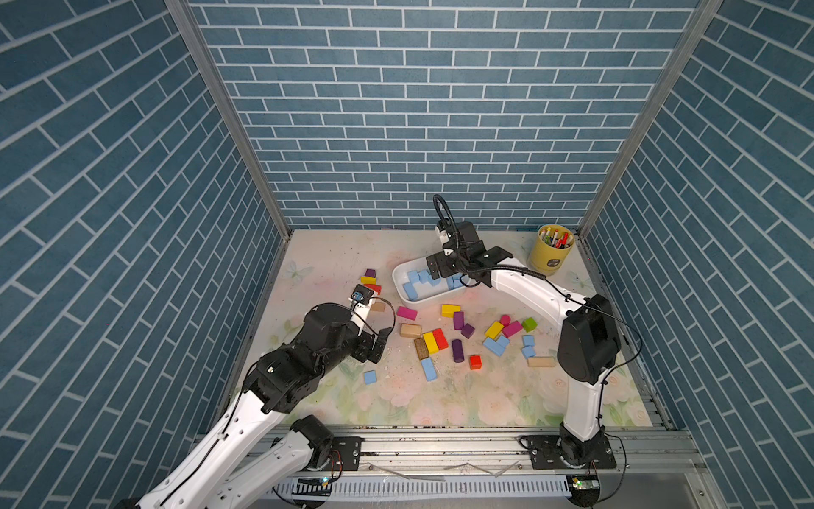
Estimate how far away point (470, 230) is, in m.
0.700
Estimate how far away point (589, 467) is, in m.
0.733
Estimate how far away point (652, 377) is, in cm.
91.7
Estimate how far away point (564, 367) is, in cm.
56.3
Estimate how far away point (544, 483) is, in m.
0.719
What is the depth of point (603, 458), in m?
0.747
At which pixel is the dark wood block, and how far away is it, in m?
(423, 353), 0.905 m
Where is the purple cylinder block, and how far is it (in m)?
(457, 346), 0.915 m
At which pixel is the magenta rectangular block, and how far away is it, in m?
(408, 313), 1.001 m
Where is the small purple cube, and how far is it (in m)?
(467, 330), 0.949 m
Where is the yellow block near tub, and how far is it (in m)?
(447, 311), 0.986 m
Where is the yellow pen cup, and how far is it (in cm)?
(553, 243), 107.4 cm
